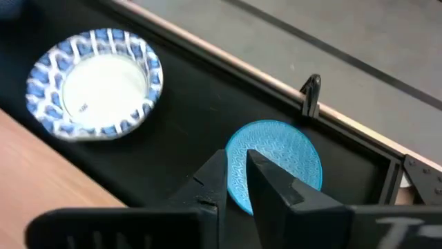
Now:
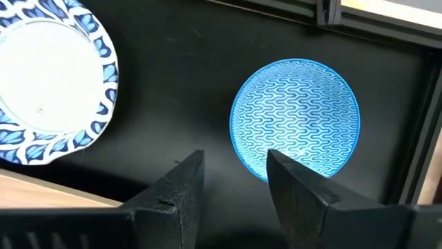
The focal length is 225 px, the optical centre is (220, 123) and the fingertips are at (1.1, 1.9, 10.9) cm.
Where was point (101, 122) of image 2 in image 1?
[130, 122]
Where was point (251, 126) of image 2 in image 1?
[238, 169]
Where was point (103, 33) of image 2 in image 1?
[160, 70]
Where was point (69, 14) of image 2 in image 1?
[144, 54]
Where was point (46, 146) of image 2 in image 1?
[78, 125]
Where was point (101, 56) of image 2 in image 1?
[152, 82]
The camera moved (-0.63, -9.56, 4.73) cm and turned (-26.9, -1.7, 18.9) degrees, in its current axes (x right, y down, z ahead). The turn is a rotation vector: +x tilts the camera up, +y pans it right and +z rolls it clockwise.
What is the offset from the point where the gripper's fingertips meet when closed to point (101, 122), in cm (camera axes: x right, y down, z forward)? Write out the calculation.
Match in image 1: (130, 122)
Lens distortion: small
Corrected for the turn = (130, 122) rotated by (26.9, 1.7, -18.9) degrees = (117, 43)
Parallax in y = 43 - 122 = -79 px
Pixels from centre = 43 - 123 = -80 px
Depth = (focal length * move down - pixels from centre * move ahead) / parallax = (225 * (-9.56) - (-80) * 4.73) / (-79) = (-2151 - (-378.4)) / (-79) = -1772.6 / (-79) = 22.4 cm
Right of the camera: about -12.0 cm
Down from the camera: about -0.2 cm
From the fingertips = (right, down, depth) - fingertips = (-12.0, -0.2, 22.4) - (1.1, 1.9, 10.9) = (-13.1, -2.1, 11.5) cm
If I closed now, would that point be between the fingertips? no
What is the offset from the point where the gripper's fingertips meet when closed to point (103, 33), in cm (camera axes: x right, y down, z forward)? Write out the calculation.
Match in image 1: (160, 70)
Lens distortion: small
Corrected for the turn = (160, 70) rotated by (26.9, 1.7, -18.9) degrees = (117, -33)
Parallax in y = -33 - 33 = -66 px
Pixels from centre = -33 - 123 = -156 px
Depth = (focal length * move down - pixels from centre * move ahead) / parallax = (225 * (-9.56) - (-156) * 4.73) / (-66) = (-2151 - (-737.88)) / (-66) = -1413.12 / (-66) = 21.4 cm
Right of the camera: about -11.3 cm
Down from the camera: about -8.6 cm
From the fingertips = (right, down, depth) - fingertips = (-11.3, -8.6, 21.4) - (1.1, 1.9, 10.9) = (-12.4, -10.5, 10.5) cm
If I closed now, would that point be between the fingertips? no
